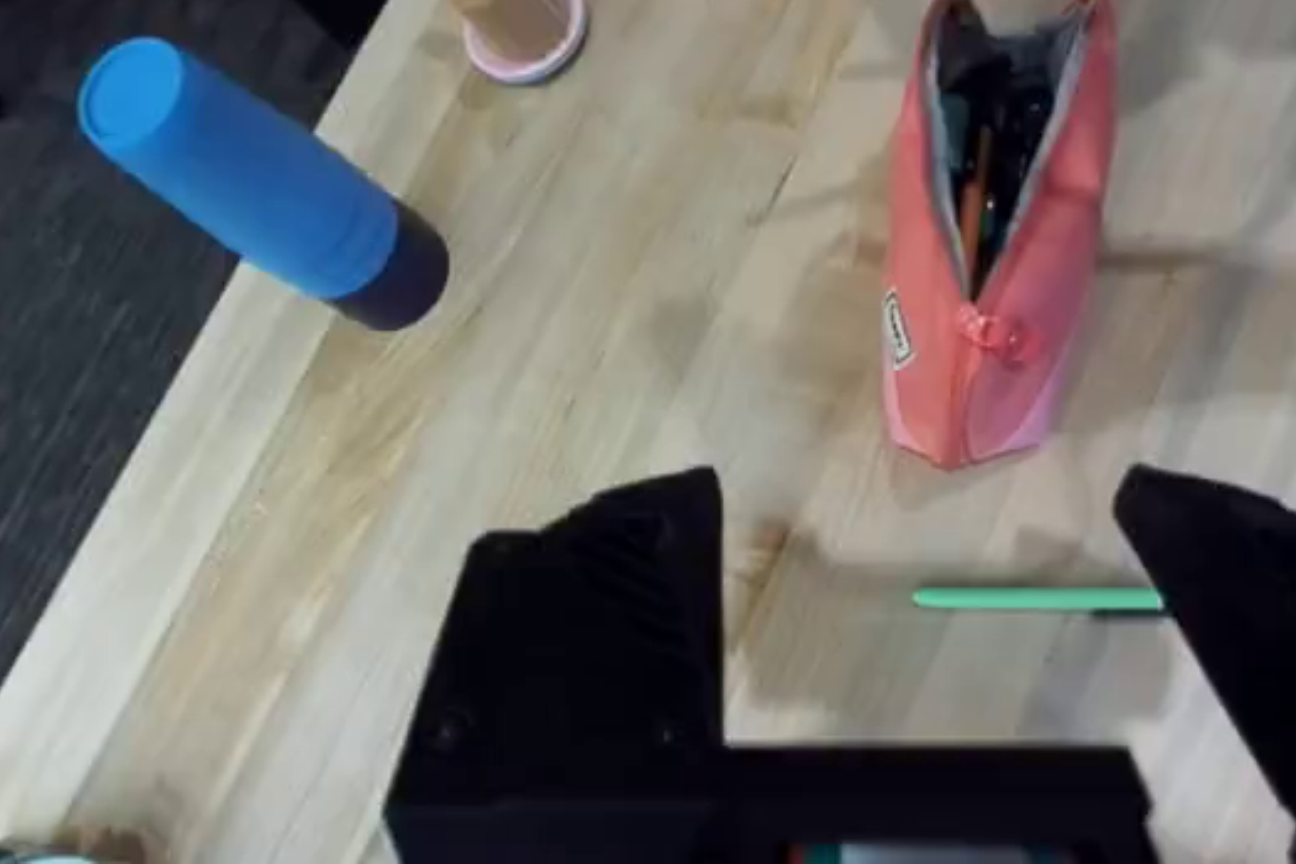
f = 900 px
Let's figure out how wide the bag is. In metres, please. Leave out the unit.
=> 0.095
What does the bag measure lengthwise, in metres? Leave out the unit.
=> 0.220
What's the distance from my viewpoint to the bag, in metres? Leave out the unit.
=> 0.464
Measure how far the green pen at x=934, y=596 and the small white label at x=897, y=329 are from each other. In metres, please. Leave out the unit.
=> 0.133
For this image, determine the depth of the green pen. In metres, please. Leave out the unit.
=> 0.445
